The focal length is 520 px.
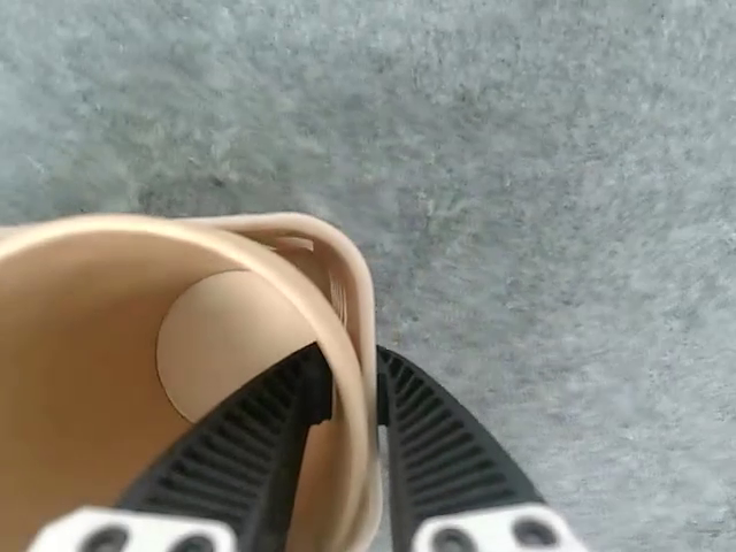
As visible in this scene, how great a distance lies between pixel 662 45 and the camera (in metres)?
0.264

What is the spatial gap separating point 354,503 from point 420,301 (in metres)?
0.155

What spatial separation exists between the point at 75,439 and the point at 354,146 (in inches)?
6.76

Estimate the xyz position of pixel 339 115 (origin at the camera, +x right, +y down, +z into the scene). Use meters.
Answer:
(-0.011, -0.078, 0.256)

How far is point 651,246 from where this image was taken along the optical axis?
0.900 feet

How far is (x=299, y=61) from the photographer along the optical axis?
0.253 m

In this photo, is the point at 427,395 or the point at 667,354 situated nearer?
the point at 427,395

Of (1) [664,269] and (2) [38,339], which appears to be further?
(1) [664,269]

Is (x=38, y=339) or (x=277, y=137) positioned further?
(x=277, y=137)

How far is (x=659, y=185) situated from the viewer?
0.894 feet

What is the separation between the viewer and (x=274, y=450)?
97 mm

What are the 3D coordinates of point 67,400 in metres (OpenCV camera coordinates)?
(-0.092, 0.039, 0.163)

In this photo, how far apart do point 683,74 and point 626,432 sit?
19.0 cm

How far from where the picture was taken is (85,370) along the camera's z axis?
0.170 m

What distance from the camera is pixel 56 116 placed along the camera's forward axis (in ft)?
0.816

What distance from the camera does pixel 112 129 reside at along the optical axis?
25.1 centimetres

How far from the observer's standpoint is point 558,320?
0.905ft

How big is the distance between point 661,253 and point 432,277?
0.397 ft

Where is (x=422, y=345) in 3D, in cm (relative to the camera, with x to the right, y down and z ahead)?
(3.1, 3.8, 27.3)

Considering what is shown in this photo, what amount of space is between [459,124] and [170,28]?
5.73 inches

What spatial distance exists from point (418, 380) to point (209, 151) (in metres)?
0.181
